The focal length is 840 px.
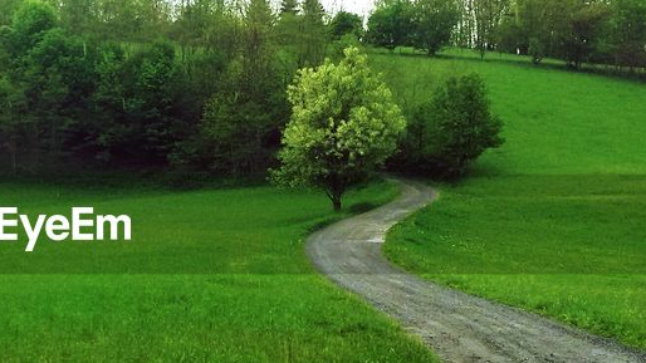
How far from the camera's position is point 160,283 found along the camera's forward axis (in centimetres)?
2521

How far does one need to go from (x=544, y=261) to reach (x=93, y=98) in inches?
1996

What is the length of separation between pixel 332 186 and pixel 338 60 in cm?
2748

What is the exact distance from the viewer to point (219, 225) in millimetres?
50078

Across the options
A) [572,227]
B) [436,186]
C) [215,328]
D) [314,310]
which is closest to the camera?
[215,328]

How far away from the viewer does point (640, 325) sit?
20.3 meters

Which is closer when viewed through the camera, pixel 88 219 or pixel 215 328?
pixel 215 328

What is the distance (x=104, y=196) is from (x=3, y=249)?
31076 mm

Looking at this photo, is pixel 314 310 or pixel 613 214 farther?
pixel 613 214

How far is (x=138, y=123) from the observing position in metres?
77.5

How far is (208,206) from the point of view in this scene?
2331 inches

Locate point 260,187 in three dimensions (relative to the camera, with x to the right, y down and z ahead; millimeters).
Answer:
(-5277, 546, 69765)

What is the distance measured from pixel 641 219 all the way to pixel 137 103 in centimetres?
4404

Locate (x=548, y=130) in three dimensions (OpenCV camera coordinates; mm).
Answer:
(20850, -4730, 83625)

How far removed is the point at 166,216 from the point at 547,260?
82.8 ft

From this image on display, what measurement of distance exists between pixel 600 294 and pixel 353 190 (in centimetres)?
3761

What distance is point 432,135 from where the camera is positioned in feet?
228

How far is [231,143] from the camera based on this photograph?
241 feet

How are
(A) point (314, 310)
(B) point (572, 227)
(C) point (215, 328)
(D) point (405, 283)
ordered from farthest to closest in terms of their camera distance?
1. (B) point (572, 227)
2. (D) point (405, 283)
3. (A) point (314, 310)
4. (C) point (215, 328)

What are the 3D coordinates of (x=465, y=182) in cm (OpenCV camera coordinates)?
(1074, 18, 6733)

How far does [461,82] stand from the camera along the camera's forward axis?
72.2 meters

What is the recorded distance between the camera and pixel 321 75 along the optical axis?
5641 cm

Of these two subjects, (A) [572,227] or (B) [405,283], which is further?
(A) [572,227]
